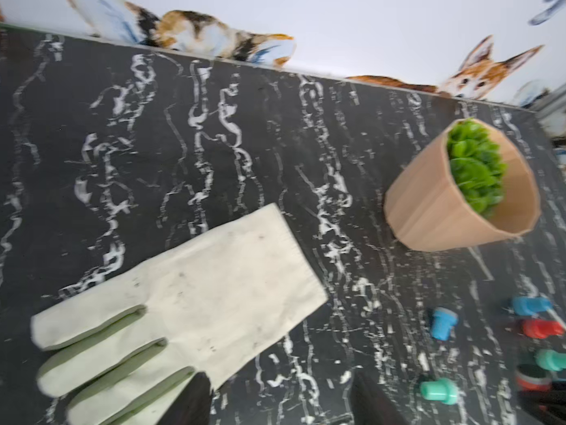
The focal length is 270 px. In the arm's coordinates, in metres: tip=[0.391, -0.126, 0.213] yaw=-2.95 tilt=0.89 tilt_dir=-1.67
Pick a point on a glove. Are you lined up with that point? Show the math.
Glove: pixel (198, 290)
Going straight down, the gripper lands at: (219, 362)
Error right in the image ≈ -0.026 m
Error up in the image ≈ 0.062 m
Image right, in the arm's axes = (cos(yaw), sin(yaw)) = (cos(-2.95), sin(-2.95)) = (-0.982, -0.190)
Image up, in the arm's axes = (-sin(yaw), cos(yaw)) = (0.190, -0.982)
Move = error right · image right + error up · image up = -0.026 · (-0.982, -0.190) + 0.062 · (0.190, -0.982) = (0.037, -0.056) m
Goal = tip + move = (0.391, -0.126) + (0.037, -0.056) = (0.428, -0.182) m
Length of the move = √(0.037² + (-0.056)²) = 0.067 m
Lined up (within 0.02 m)? 0.067 ≥ 0.02, so no
